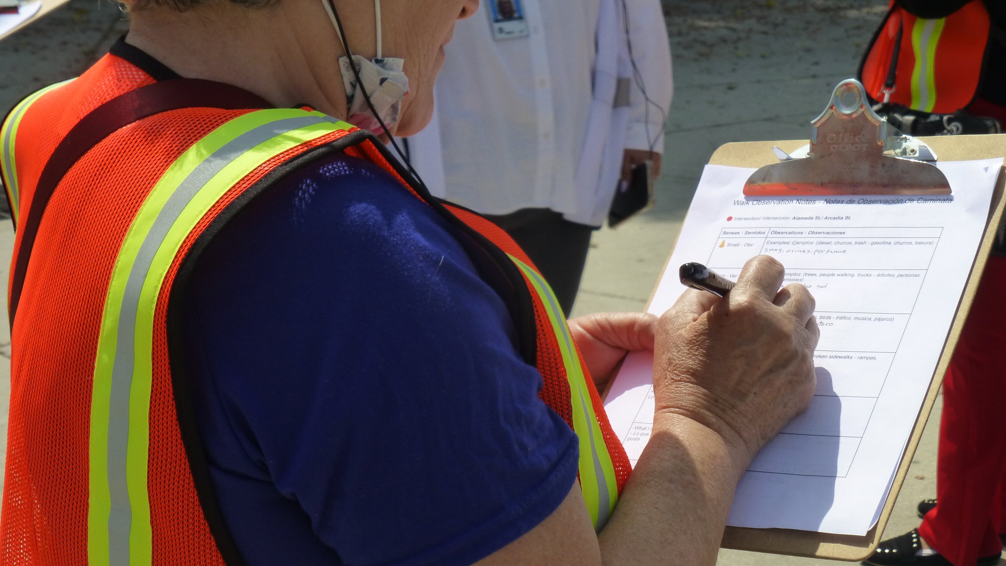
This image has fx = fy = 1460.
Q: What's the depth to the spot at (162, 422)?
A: ~77.8 centimetres
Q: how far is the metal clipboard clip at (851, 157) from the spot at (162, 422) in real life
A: ~58.4 centimetres
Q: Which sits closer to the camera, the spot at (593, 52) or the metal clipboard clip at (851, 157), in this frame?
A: The metal clipboard clip at (851, 157)
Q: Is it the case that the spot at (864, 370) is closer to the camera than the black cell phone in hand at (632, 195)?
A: Yes
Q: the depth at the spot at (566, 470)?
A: ~79.2 centimetres
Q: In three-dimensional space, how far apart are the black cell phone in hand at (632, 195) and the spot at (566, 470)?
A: ~110.4 centimetres
